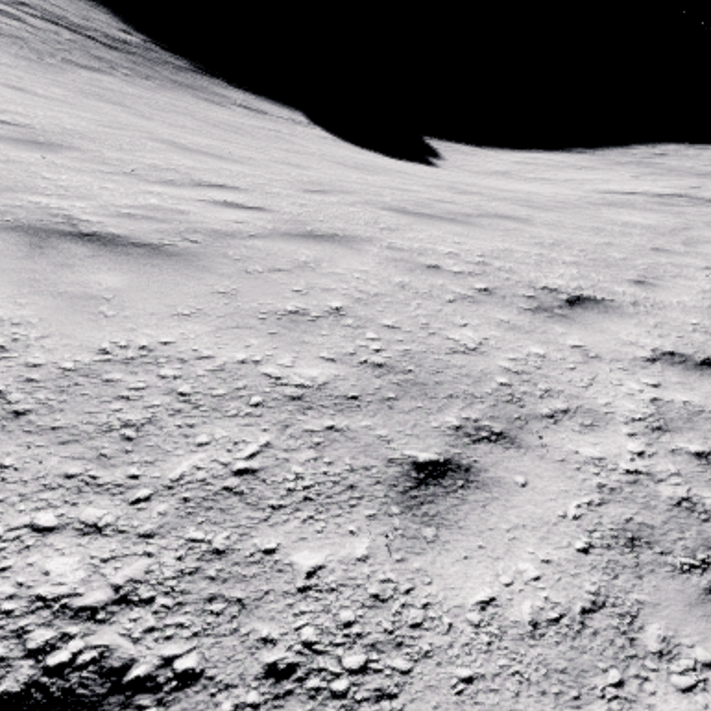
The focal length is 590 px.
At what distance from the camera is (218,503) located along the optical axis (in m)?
1.98

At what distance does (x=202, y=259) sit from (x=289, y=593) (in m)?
2.63

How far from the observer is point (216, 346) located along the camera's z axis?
289 centimetres

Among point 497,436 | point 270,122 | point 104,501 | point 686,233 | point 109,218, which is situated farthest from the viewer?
point 270,122

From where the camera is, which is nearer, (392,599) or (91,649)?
(91,649)

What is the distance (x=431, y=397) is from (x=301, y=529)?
102 cm

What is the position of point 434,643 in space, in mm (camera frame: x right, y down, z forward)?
(218, 730, 1610)

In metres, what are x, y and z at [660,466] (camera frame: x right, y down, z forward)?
(1.31, 0.47, 2.45)

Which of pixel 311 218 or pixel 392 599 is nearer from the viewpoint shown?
pixel 392 599

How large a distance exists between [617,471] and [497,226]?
535 centimetres

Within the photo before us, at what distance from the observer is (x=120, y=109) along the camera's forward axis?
1238cm

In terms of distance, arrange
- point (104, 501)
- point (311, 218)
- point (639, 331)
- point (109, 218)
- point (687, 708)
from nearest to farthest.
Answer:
point (687, 708) < point (104, 501) < point (639, 331) < point (109, 218) < point (311, 218)

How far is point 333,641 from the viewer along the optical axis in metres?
1.60

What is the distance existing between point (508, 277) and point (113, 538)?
362 cm

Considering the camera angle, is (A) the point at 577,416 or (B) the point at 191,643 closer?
(B) the point at 191,643

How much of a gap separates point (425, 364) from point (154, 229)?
2313 millimetres

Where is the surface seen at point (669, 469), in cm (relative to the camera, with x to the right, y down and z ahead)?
(135, 49, 243)

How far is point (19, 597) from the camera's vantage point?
63.9 inches

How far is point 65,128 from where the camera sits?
27.4 ft

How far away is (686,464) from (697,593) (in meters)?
0.81

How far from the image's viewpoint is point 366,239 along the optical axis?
518 cm

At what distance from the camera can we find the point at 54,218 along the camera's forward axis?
4111mm

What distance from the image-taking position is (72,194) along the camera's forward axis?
4899 mm
